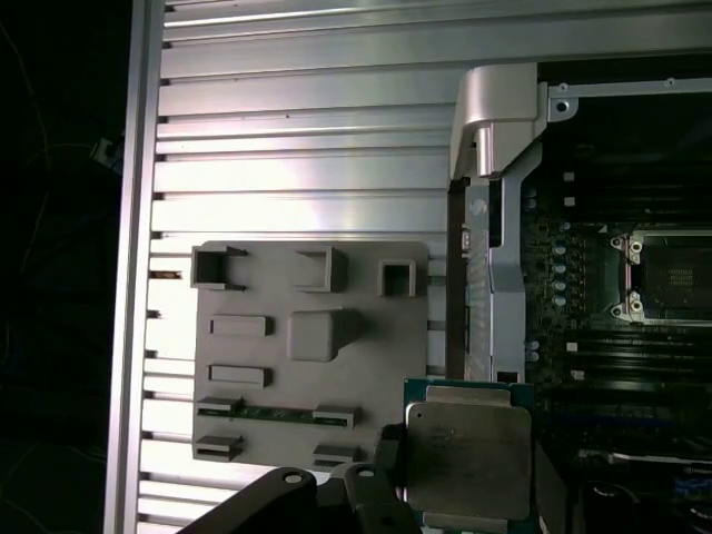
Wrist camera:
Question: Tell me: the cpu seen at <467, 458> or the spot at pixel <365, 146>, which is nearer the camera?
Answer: cpu seen at <467, 458>

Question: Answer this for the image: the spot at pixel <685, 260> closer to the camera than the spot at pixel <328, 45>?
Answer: Yep

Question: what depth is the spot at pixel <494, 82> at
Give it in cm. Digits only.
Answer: 22.7

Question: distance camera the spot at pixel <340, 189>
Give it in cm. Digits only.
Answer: 40.6

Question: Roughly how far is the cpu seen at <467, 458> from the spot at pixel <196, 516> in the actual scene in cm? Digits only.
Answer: 36.8

